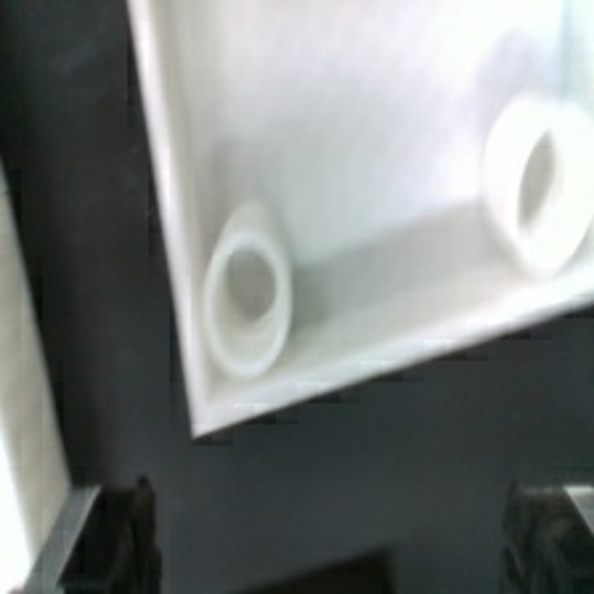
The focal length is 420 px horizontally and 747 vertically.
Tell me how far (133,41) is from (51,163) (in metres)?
0.046

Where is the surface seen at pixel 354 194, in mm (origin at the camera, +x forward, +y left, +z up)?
(183, -23, 24)

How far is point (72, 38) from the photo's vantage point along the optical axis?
16.7 cm

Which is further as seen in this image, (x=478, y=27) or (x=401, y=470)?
(x=401, y=470)

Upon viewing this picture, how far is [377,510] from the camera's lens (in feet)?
0.685

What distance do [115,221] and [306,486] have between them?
111 millimetres

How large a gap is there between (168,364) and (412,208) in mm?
117

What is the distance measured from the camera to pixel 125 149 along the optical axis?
0.175m

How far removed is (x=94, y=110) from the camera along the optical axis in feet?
0.564

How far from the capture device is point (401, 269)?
0.617 ft

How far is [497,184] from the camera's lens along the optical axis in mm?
181

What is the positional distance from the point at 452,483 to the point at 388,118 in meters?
0.107

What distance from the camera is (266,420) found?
0.650 feet

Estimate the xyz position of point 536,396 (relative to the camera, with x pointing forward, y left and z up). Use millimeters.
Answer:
(202, -113, -28)

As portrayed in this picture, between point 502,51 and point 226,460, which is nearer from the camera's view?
point 502,51

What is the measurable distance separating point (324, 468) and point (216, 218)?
8.5 cm

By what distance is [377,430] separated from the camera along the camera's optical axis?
20.1cm

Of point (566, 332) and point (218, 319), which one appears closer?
point (218, 319)

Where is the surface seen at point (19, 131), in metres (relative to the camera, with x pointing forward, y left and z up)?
(0.172, 0.115, 0.037)

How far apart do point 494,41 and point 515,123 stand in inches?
0.83

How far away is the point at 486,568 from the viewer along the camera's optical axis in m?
0.219
